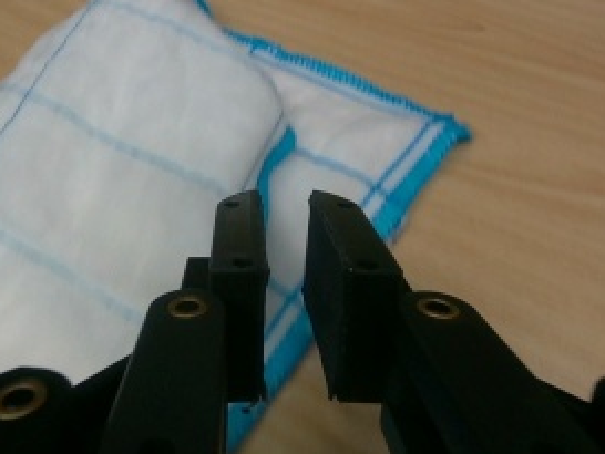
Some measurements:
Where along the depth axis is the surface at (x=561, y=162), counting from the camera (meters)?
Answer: From the viewpoint of this photo, the surface at (x=561, y=162) is 0.177 meters away.
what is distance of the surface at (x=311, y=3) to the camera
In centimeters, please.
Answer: In camera coordinates, the surface at (x=311, y=3) has a depth of 22.6 centimeters.
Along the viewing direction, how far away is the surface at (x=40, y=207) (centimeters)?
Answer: The range from the camera to the surface at (x=40, y=207) is 14.3 centimeters.
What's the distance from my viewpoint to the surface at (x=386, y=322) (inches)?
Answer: Along the camera's viewing axis, the surface at (x=386, y=322) is 3.0 inches out.
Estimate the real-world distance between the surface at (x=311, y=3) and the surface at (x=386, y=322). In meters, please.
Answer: distance from the surface at (x=311, y=3) to the surface at (x=386, y=322) is roughly 0.192 meters
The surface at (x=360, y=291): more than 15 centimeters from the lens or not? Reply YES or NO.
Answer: NO
